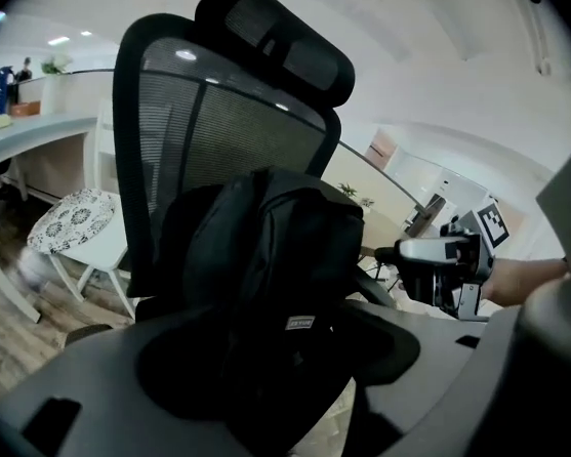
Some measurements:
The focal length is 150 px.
**Question:** I need the actual distance from the spot at (x=398, y=179) to the spot at (x=350, y=91), not the on-screen one. (in mm) Just the number.
**Answer:** 4513

**Question:** how far the spot at (x=394, y=111) from the spot at (x=316, y=171)
(in mm) Just the number.
**Answer:** 3538

**Question:** Which one's nearer, the spot at (x=399, y=189) or the spot at (x=398, y=179)?
**Answer:** spot at (x=399, y=189)

**Question:** For this image, determine the depth of the spot at (x=316, y=171). (in mm) Just the number.
**Answer:** 435

